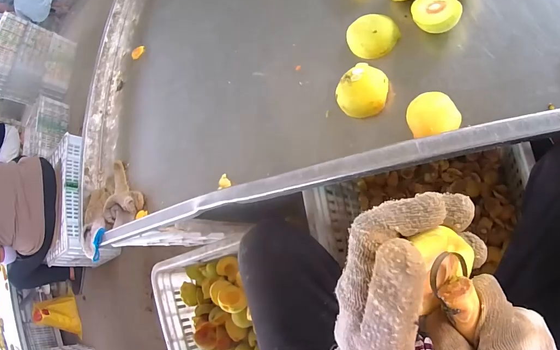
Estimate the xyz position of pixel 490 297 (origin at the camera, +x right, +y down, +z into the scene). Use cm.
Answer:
(12.4, 7.5, 16.3)

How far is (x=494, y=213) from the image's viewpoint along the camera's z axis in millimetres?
566

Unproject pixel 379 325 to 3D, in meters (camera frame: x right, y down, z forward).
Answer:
(0.050, 0.080, 0.159)

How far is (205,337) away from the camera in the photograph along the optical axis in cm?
74.1

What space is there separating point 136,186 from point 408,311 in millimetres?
590

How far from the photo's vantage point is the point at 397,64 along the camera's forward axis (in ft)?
1.236

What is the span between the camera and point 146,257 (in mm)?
1206

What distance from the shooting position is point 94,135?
2.456 ft

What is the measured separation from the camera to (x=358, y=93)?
1.182 feet

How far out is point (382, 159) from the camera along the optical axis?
311 millimetres

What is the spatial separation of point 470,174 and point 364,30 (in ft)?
1.360

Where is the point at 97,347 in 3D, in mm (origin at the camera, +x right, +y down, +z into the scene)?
(-1043, 845, 1419)

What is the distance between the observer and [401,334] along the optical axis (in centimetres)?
15.4

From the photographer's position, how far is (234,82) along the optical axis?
51.4 centimetres
